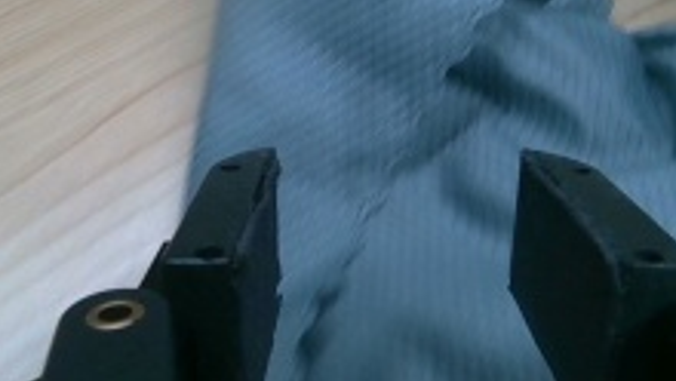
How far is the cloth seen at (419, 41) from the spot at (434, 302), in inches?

About 2.4in.

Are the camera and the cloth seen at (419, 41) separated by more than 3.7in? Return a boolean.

True

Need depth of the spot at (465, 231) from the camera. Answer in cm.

About 15.7cm.

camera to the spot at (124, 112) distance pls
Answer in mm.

About 173mm.

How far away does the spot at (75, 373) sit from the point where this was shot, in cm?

About 6.1cm.

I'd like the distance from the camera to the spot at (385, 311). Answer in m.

About 0.135m.

